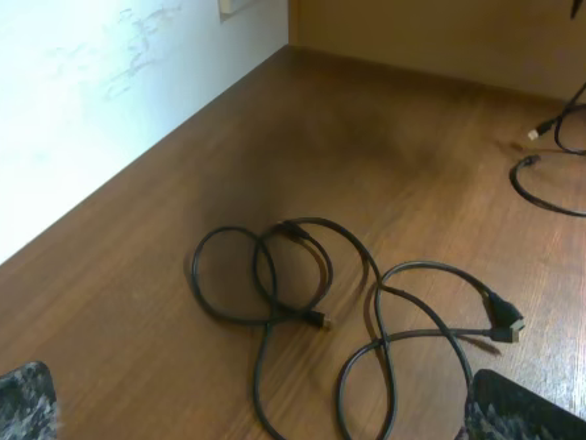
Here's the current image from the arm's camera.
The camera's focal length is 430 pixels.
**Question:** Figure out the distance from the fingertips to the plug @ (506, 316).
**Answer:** Estimated at 17.6 in.

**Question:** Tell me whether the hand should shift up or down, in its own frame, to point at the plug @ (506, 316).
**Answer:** You'd move down.

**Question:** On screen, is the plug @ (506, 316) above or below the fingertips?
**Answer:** In the photo, the plug @ (506, 316) is above the fingertips.

